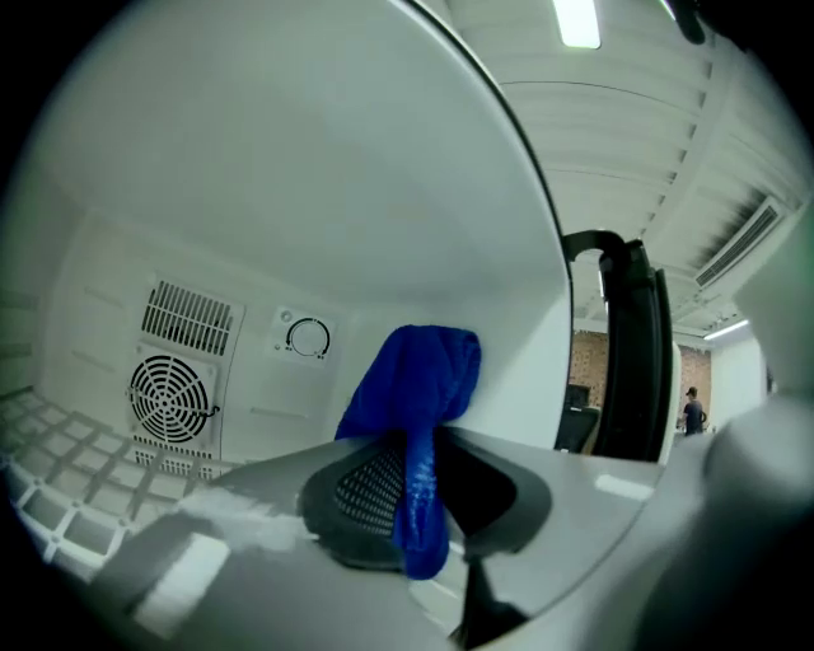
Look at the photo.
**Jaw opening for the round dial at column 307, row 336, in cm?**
About 4.4 cm across.

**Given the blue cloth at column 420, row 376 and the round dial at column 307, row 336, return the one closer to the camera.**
That's the blue cloth.

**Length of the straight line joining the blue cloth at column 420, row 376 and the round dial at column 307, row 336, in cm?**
About 14.4 cm.

